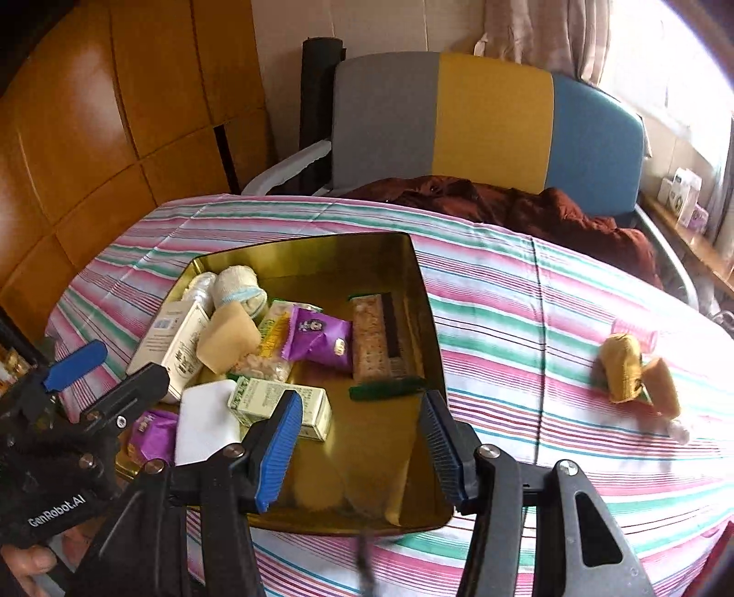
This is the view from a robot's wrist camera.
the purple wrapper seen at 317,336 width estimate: 5.5cm
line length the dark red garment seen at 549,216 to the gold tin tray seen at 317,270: 60.2cm
